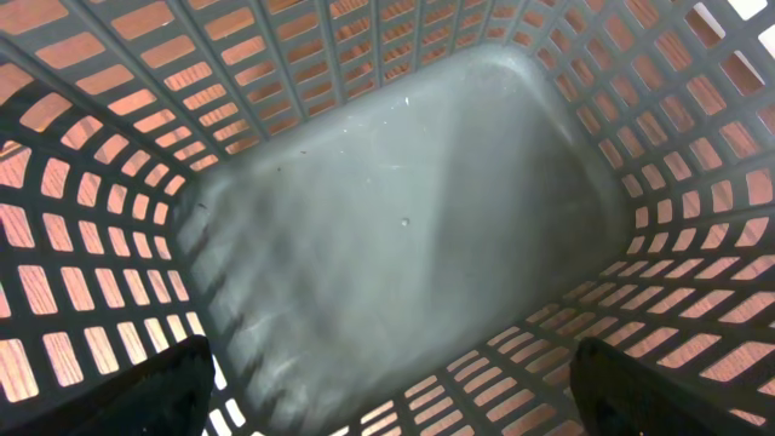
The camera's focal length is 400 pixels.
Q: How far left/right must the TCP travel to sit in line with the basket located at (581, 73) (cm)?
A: Right 15.8 cm
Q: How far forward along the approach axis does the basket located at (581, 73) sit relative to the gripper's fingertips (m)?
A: Roughly 0.270 m
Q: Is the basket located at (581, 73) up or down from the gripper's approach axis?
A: Up
